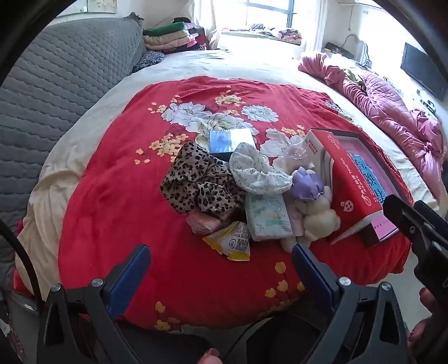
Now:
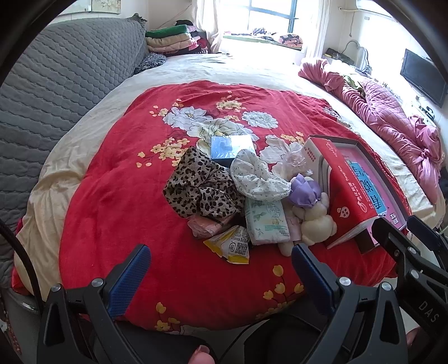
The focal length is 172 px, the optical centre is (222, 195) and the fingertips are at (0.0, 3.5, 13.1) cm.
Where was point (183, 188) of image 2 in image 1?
[180, 184]
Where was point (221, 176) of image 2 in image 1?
[220, 170]
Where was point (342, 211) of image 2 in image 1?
[346, 205]
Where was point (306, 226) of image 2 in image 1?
[309, 220]
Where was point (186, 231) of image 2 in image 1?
[184, 227]
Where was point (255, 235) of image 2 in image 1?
[256, 231]
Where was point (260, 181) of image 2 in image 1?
[260, 175]
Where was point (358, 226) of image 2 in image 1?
[362, 220]
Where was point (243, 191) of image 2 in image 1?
[243, 186]
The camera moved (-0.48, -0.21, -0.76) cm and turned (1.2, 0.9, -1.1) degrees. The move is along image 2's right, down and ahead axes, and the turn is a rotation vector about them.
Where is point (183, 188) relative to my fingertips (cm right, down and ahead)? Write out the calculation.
Same point in image 1: (180, 184)
Lens distortion: small
Corrected for the turn = (180, 184) rotated by (-1.2, -0.9, 1.1) degrees = (177, 187)
Disparity in x = 177 - 183 = -6 px, too small to triangulate
Depth by eye ≈ 21.7 cm
Right of the camera = (x - centre x) * depth / focal length = (183 - 222) * 21.7 / 172 = -4.9 cm
Down from the camera = (y - centre y) * depth / focal length = (188 - 195) * 21.7 / 172 = -0.9 cm
Offset = (right, down, depth) - fingertips = (-4.9, -0.9, 21.7) - (0.0, 3.5, 13.1) = (-4.9, -4.4, 8.6) cm
If I closed now, would that point be between the fingertips? no
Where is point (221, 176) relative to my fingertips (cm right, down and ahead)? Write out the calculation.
Same point in image 1: (220, 170)
Lens distortion: small
Corrected for the turn = (220, 170) rotated by (-1.2, -0.9, 1.1) degrees = (218, 174)
Disparity in x = 218 - 221 = -3 px, too small to triangulate
Depth by eye ≈ 22.8 cm
Right of the camera = (x - centre x) * depth / focal length = (221 - 222) * 22.8 / 172 = -0.1 cm
Down from the camera = (y - centre y) * depth / focal length = (176 - 195) * 22.8 / 172 = -2.5 cm
Offset = (right, down, depth) - fingertips = (-0.1, -2.5, 22.8) - (0.0, 3.5, 13.1) = (-0.1, -6.0, 9.7) cm
If I closed now, would that point be between the fingertips? no
